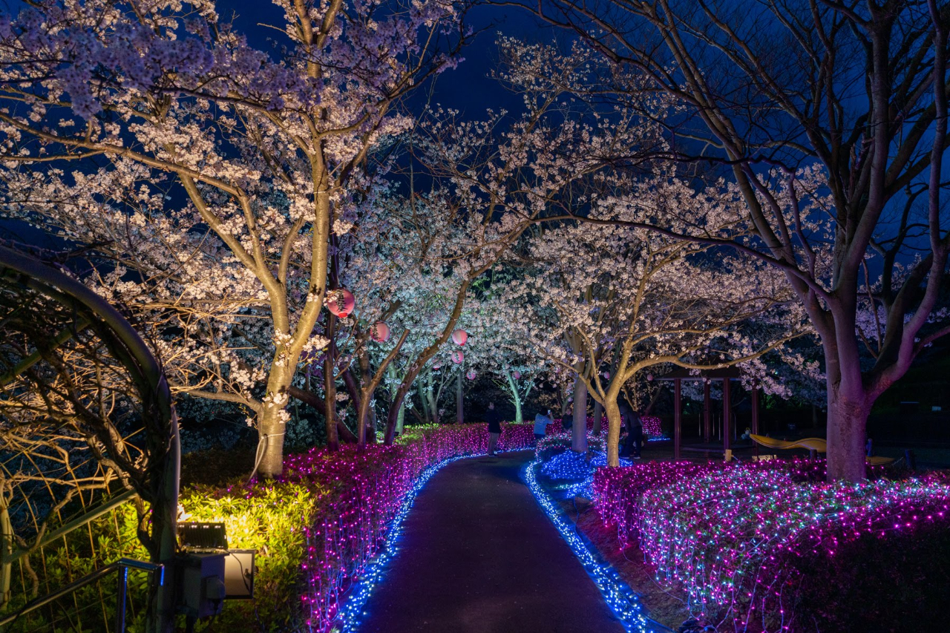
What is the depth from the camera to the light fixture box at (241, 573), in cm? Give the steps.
Edge pixels: (240, 549), (239, 598)
True size across the view ≈ 29.4 cm
Size in the image = √((240 − 239)² + (598 − 549)²) = 49 px
Focal length ≈ 600 px
Depth = focal length × true size / size in the image = 600 × 29.4 / 49 = 360.0 cm
